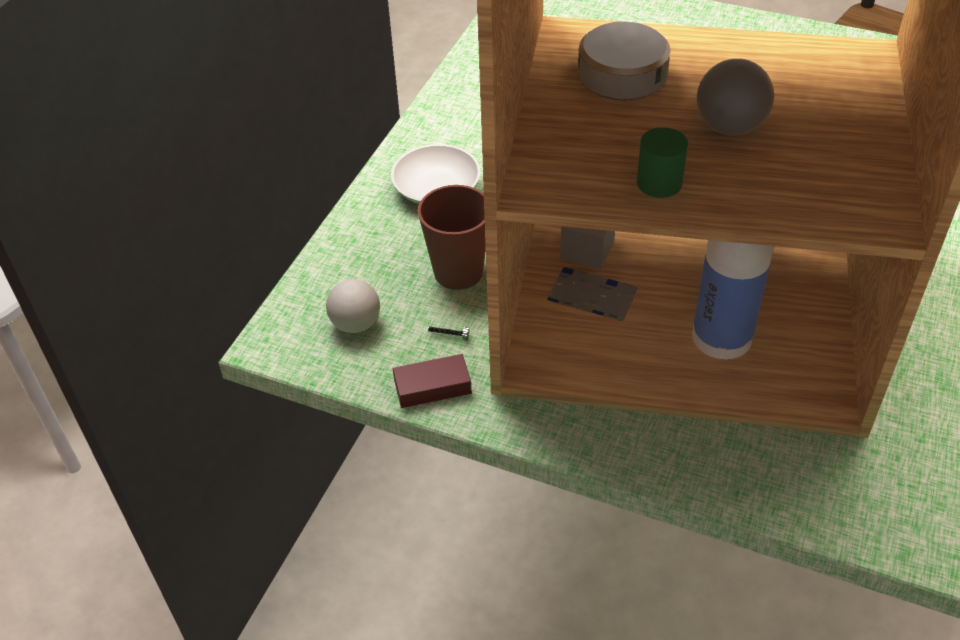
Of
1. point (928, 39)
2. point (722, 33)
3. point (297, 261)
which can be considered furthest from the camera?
point (297, 261)

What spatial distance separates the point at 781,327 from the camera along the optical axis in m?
1.15

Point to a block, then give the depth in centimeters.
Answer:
(432,380), 110.3 centimeters

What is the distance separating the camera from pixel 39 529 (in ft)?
6.96

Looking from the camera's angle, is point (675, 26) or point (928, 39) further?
point (675, 26)

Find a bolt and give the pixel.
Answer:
(451, 332)

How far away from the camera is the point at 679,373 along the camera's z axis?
43.80 inches

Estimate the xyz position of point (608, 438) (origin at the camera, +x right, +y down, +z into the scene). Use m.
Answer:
(0.125, 0.115, 1.074)

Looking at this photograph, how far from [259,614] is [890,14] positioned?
1.81 m

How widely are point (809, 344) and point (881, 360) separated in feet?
0.45

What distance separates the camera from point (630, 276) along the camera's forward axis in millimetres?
1206

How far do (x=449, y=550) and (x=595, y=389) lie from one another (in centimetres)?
104.4

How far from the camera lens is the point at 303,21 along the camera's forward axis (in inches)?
62.63

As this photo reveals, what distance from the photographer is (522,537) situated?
6.823ft

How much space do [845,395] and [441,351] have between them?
1.337 feet

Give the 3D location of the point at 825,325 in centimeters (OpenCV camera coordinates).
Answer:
(35.9, 0.6, 115.0)

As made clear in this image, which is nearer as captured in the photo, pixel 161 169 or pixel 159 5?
pixel 159 5

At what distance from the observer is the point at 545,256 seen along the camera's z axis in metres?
1.23

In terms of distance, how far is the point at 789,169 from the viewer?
955 mm
